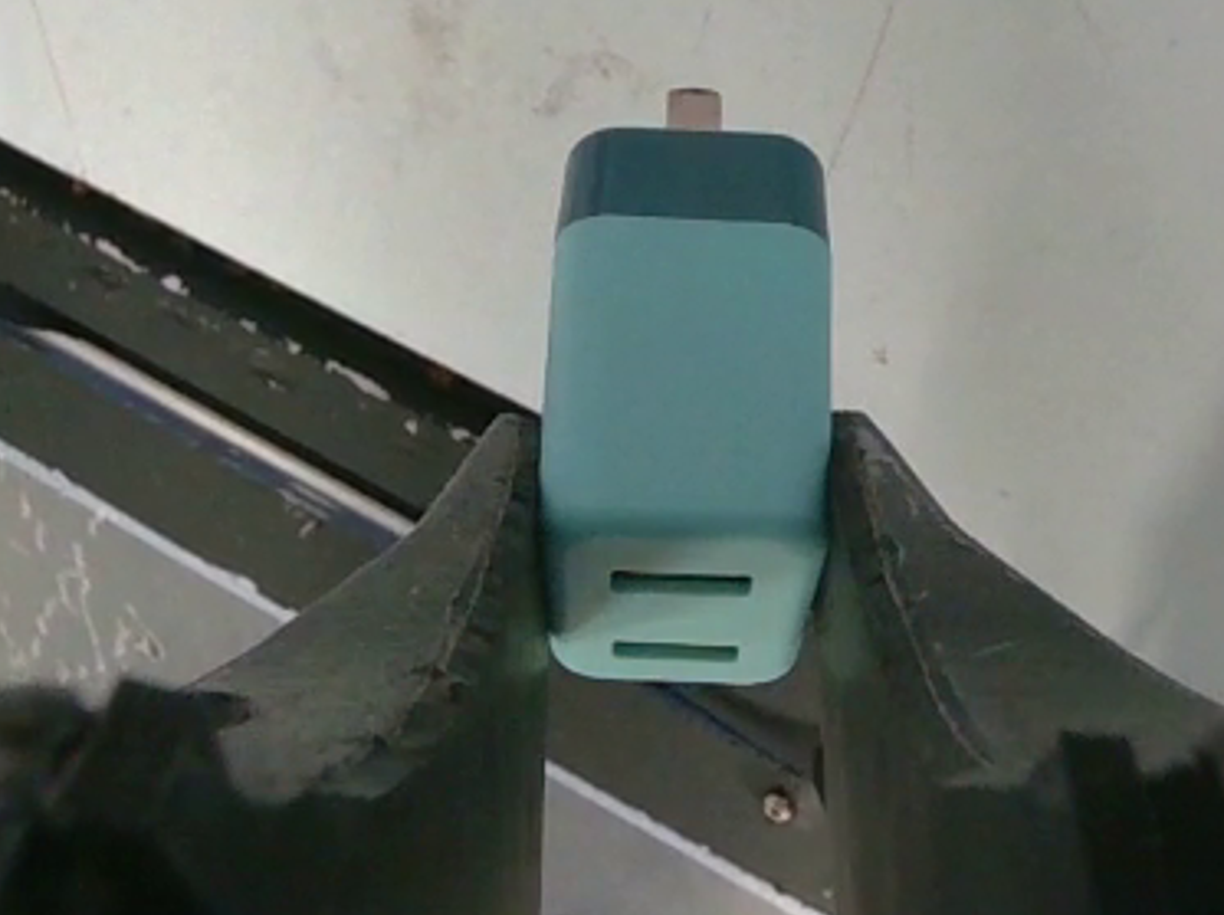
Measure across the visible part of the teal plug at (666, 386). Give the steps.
Physical size ≈ 2.5 cm
Endpoints: (547, 382), (829, 393)
Apparent size = sqrt((829 - 547)^2 + (393 - 382)^2) = 282 px
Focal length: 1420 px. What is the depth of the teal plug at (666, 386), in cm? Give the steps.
Distance = focal length * physical size / apparent size = 1420 * 2.5 / 282 = 12.6 cm
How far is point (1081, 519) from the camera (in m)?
0.357
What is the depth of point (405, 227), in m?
0.410
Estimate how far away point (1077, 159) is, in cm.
31.3
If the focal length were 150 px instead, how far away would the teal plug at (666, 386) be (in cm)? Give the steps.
Distance = focal length * physical size / apparent size = 150 * 2.5 / 282 = 1.3 cm
